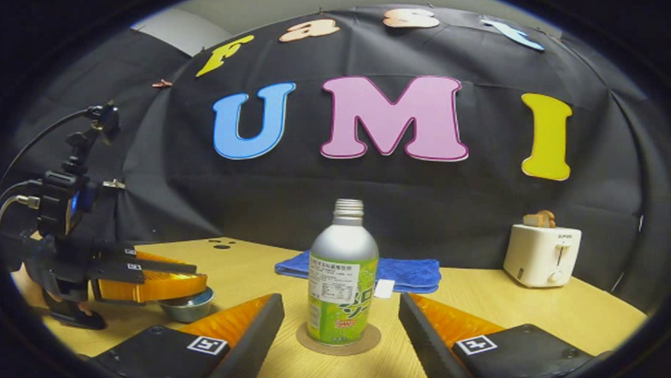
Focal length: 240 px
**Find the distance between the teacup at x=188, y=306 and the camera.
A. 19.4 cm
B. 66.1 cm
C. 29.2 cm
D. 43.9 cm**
A.

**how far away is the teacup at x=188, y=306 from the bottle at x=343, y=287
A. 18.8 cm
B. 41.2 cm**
A.

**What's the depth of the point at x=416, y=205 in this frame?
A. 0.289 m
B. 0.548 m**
B.

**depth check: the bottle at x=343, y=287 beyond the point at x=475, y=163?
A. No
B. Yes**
A.

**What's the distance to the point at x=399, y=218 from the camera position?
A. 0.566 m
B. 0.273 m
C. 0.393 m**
A.

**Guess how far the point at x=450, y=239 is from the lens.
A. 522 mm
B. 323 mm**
A.

